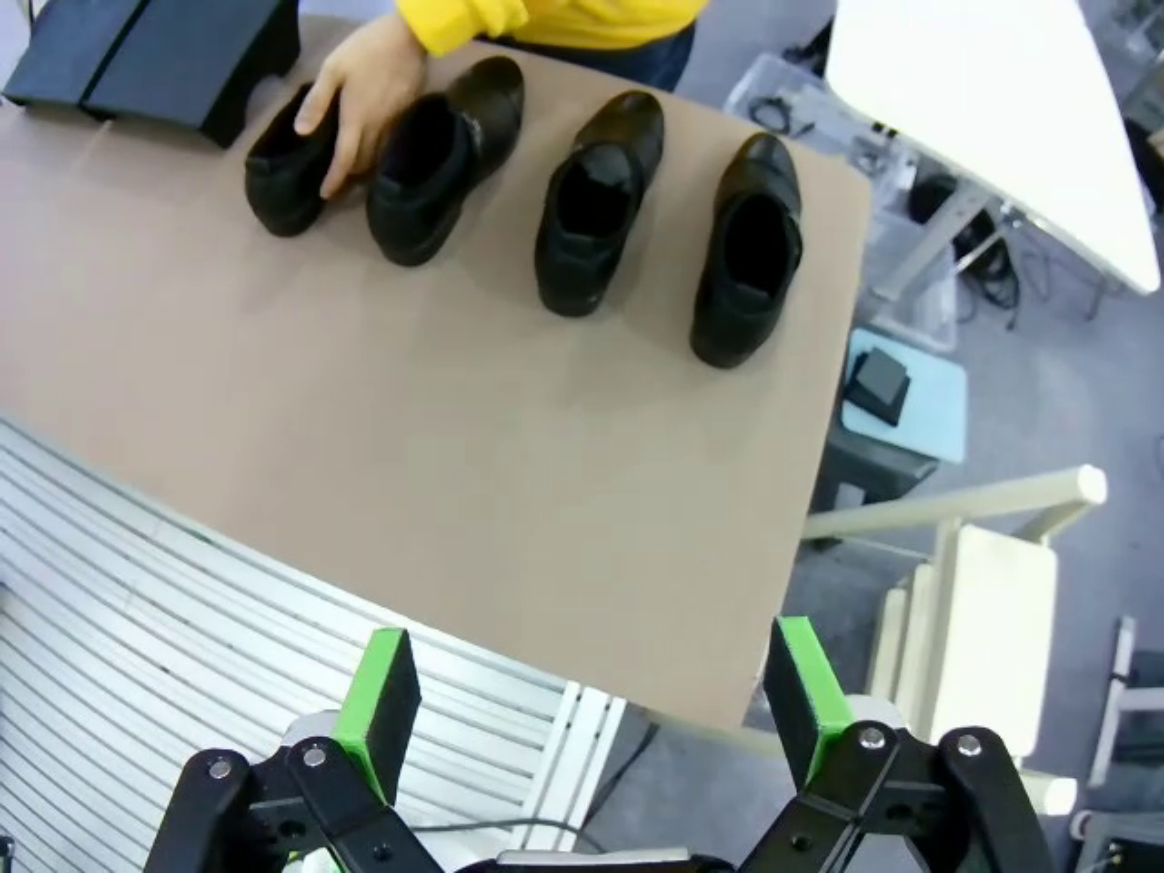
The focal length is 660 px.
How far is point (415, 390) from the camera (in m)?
0.540
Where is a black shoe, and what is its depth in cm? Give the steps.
Position in the image: (595, 191)
Opposite edges: (551, 182), (636, 216)
Apparent size = √((636 − 551)² + (216 − 182)²) = 92 px
Physical size ≈ 7.5 cm
Distance from the camera = focal length × physical size ÷ apparent size = 660 × 7.5 ÷ 92 = 53.8 cm
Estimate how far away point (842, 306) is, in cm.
60.2
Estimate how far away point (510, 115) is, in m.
0.591
